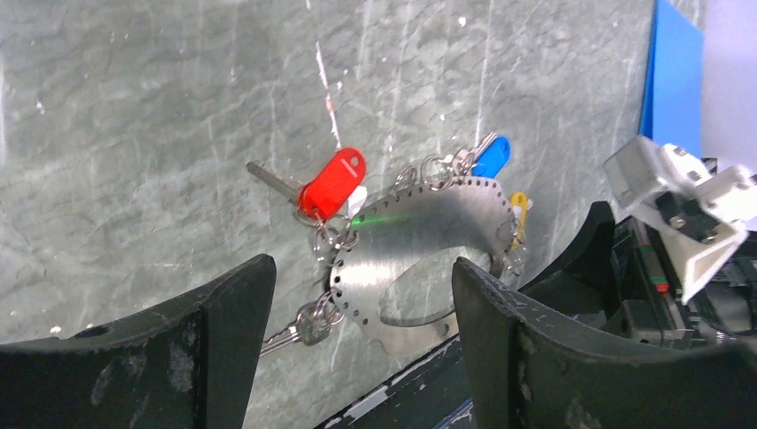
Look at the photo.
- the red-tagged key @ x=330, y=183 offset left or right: 2 centimetres left
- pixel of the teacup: not in this picture
